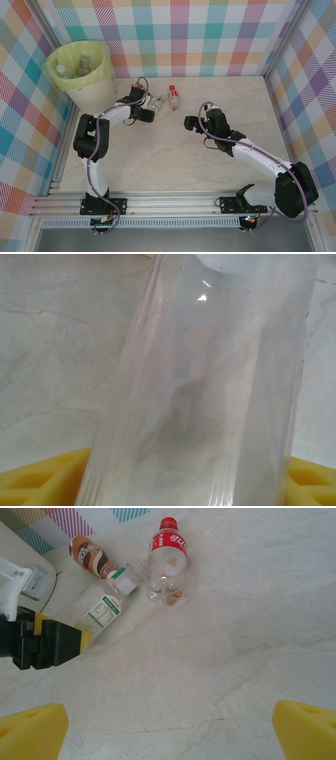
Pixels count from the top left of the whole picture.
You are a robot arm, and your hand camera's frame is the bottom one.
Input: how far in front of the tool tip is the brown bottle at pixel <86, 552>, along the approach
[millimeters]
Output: 362mm
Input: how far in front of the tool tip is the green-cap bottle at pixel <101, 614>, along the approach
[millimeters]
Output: 236mm
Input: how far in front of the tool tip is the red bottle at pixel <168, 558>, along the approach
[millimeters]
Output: 243mm
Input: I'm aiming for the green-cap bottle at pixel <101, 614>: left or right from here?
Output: Left
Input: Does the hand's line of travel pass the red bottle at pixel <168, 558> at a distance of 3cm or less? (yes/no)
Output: No
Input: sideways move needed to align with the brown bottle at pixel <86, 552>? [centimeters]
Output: 15.7cm left
